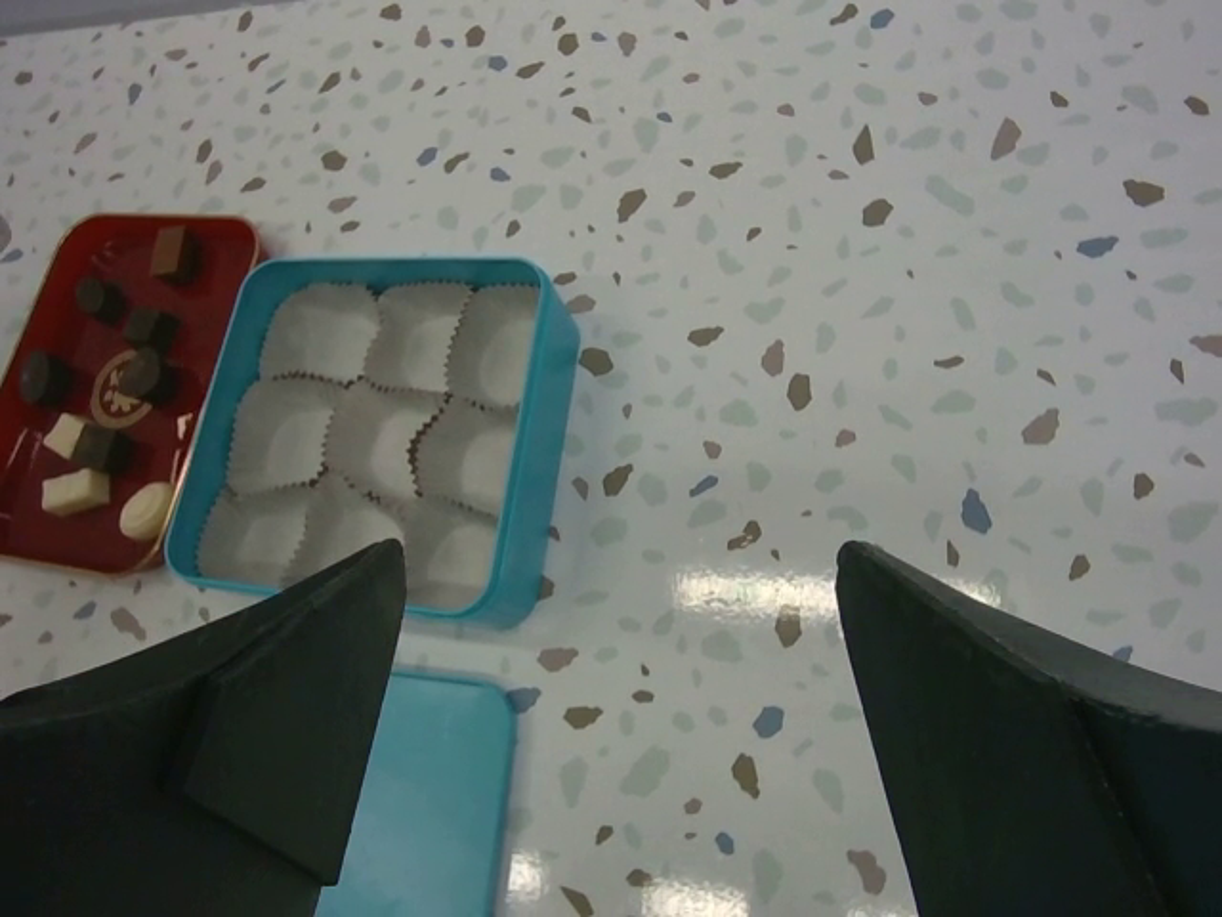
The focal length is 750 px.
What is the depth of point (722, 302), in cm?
41.3
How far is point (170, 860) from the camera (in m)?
0.074
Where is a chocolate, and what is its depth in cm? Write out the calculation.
Pixel: (44, 386)
Edge pixels: (45, 354), (45, 405)
Apparent size = 405 - 354 = 51 px
Actual size ≈ 3.3 cm
Depth = focal length * actual size / apparent size = 750 * 3.3 / 51 = 48.5 cm
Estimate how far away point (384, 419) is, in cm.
42.5
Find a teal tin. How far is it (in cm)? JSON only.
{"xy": [510, 593], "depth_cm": 35.5}
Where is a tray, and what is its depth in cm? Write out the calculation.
Pixel: (107, 247)
Edge pixels: (50, 563), (164, 216)
Apparent size = sqrt((164 - 50)^2 + (563 - 216)^2) = 365 px
Actual size ≈ 24.0 cm
Depth = focal length * actual size / apparent size = 750 * 24.0 / 365 = 49.3 cm
